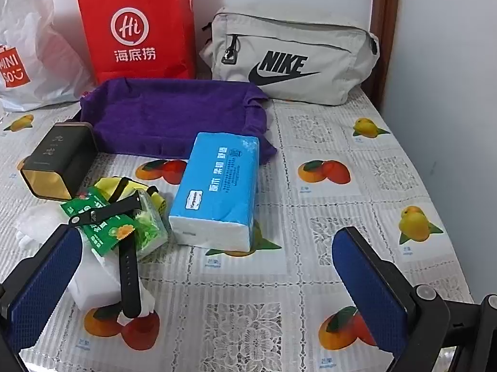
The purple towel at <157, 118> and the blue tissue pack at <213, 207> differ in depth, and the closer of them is the blue tissue pack.
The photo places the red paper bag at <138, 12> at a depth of 549 mm.
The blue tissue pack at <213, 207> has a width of 87 mm.
